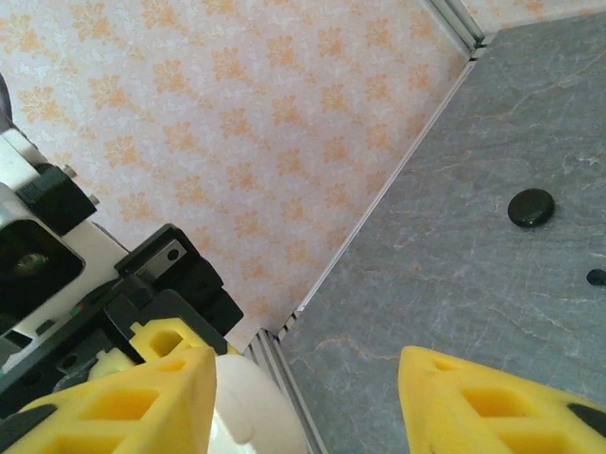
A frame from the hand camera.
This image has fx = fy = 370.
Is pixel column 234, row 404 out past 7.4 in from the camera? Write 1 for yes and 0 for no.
0

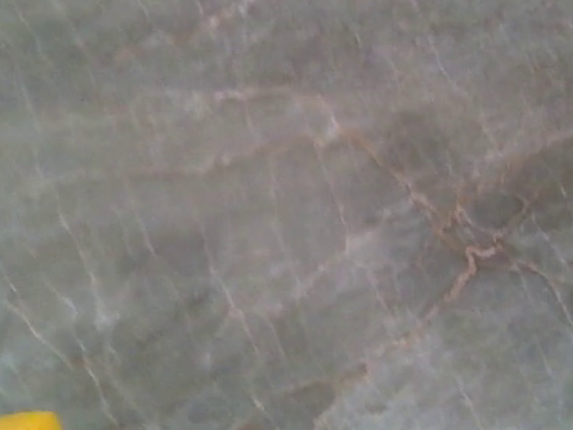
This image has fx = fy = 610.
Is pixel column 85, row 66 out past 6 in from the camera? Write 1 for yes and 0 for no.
1

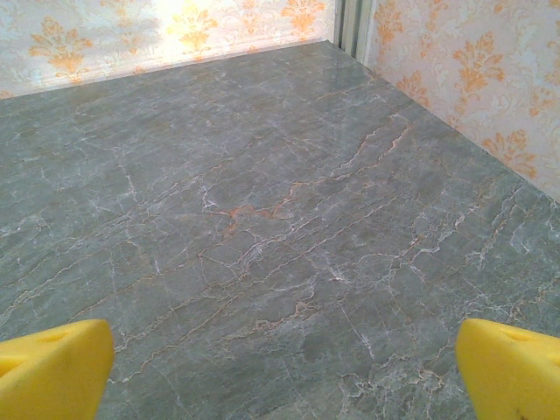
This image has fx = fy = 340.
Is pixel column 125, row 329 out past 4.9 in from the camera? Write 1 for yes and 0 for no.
1

